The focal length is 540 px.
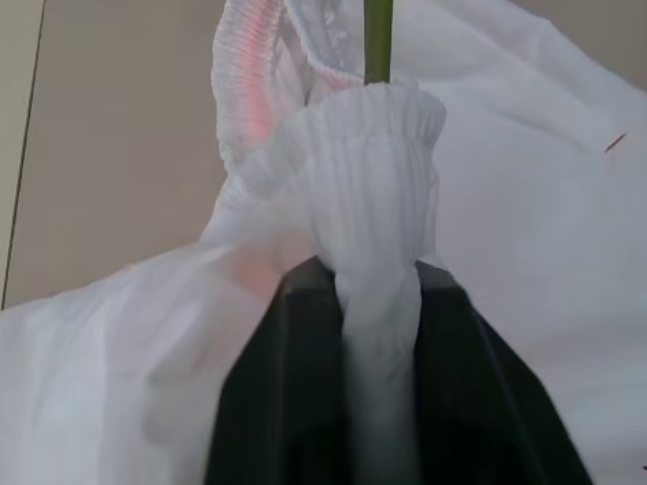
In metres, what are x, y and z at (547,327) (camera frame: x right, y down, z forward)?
(0.080, 0.031, 0.195)

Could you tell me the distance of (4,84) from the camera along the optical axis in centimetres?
32.9

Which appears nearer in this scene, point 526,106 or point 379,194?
point 379,194

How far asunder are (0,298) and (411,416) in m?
0.257

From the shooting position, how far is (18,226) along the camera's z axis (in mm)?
279

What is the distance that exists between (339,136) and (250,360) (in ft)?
0.112

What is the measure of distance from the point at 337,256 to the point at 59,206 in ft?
0.811

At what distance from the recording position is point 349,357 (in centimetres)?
6.7

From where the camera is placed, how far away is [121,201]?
0.268 m

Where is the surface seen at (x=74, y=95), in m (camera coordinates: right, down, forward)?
(-0.144, -0.086, 0.310)

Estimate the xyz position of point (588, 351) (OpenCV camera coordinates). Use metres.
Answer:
(0.092, 0.038, 0.188)

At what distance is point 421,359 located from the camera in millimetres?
65

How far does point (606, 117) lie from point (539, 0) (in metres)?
0.076

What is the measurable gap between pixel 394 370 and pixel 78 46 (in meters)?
0.335

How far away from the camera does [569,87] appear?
235 millimetres

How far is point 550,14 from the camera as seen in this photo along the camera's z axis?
0.849 ft

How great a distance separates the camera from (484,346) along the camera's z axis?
6.5cm

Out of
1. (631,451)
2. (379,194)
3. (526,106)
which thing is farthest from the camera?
(526,106)

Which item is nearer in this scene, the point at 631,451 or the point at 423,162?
the point at 423,162

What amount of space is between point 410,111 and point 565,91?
18.7cm

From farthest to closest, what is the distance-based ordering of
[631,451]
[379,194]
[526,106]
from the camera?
[526,106] → [631,451] → [379,194]

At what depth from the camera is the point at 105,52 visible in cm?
31.9
